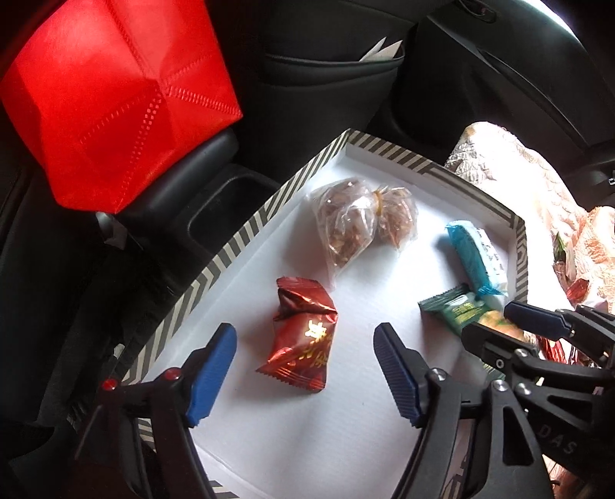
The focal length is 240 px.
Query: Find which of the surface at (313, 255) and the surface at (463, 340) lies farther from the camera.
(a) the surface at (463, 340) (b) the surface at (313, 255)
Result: b
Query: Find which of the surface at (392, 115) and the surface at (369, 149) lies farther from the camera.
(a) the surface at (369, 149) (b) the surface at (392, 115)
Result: b
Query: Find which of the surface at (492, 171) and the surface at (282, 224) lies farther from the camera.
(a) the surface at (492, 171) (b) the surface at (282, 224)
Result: a
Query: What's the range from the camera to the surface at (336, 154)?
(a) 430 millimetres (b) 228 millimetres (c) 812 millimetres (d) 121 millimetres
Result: b
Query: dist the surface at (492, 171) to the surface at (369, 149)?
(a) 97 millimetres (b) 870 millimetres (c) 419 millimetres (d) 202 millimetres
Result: d
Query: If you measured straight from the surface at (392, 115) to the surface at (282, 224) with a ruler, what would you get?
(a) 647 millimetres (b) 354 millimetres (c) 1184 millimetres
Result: a
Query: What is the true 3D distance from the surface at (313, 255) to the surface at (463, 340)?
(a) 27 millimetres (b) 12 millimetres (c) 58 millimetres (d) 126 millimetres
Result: d
